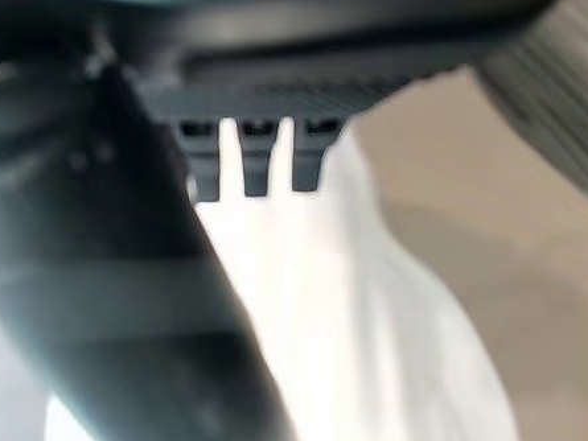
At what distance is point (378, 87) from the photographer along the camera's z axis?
7.8 centimetres

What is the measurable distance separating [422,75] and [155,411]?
76mm

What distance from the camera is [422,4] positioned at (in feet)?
0.217

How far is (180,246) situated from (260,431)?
39 millimetres

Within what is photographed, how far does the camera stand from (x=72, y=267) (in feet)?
0.206

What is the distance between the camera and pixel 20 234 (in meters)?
0.062

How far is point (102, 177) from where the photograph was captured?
63mm

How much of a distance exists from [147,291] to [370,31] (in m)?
0.058

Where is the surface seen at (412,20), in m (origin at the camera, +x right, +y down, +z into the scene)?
(0.019, -0.033, 0.067)

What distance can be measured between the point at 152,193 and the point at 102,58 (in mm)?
24

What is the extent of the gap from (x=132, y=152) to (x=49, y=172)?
0.014 metres

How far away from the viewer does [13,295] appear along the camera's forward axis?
62 mm

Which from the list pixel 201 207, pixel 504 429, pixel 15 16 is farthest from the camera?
pixel 201 207

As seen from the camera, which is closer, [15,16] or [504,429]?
[15,16]

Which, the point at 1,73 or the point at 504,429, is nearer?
the point at 1,73

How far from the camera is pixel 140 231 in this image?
66mm

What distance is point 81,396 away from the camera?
6.7 cm

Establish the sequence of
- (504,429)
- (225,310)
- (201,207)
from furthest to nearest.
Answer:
(201,207) → (504,429) → (225,310)

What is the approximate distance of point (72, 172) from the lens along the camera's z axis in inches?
2.43

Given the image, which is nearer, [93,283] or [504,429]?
[93,283]

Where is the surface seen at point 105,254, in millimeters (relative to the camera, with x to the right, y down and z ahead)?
(-31, 6, 64)

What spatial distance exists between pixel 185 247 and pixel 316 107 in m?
0.043

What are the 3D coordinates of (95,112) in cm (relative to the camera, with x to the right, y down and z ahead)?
(-3.3, -1.8, 6.2)
